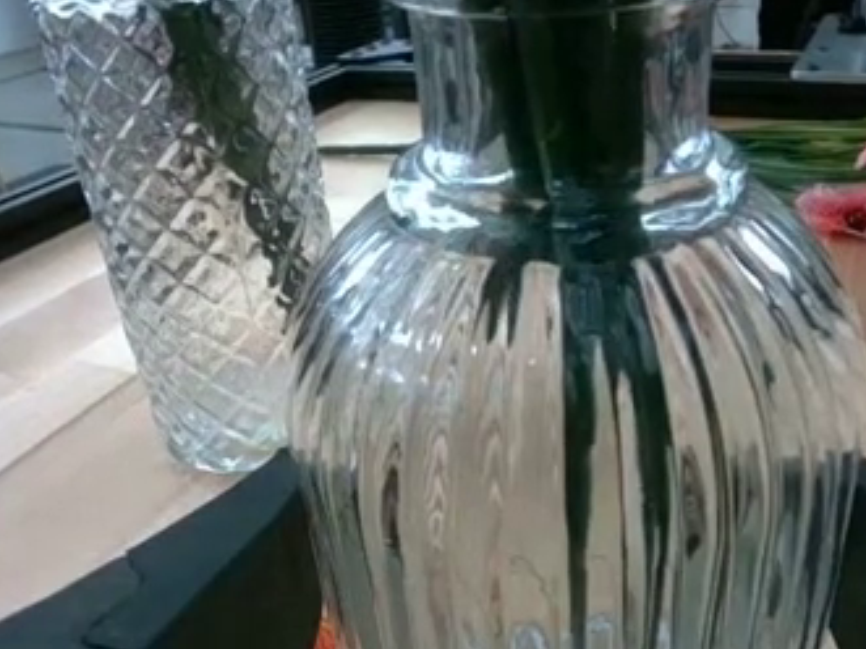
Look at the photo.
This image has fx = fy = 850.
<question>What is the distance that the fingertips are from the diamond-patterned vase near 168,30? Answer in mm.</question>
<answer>About 124 millimeters.</answer>
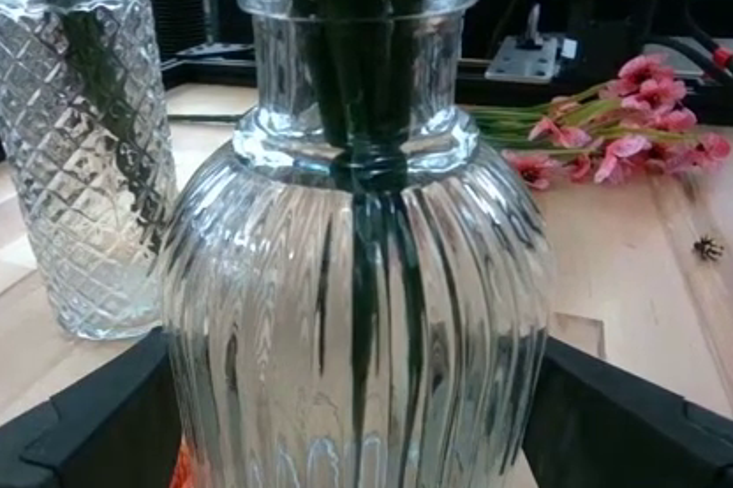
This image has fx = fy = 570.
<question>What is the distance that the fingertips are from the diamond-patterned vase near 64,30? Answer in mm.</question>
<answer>About 125 millimeters.</answer>
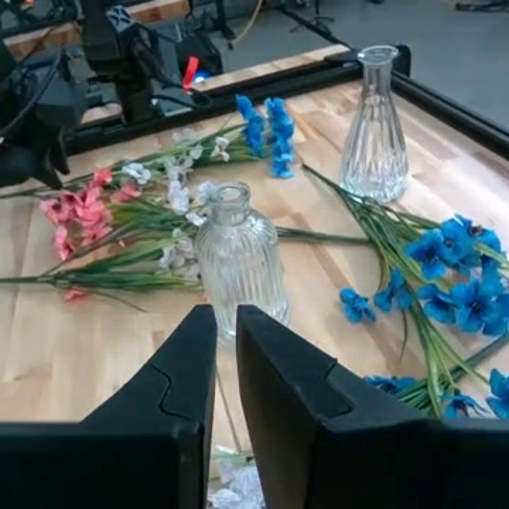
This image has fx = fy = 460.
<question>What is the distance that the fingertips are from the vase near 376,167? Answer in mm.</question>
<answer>About 352 millimeters.</answer>
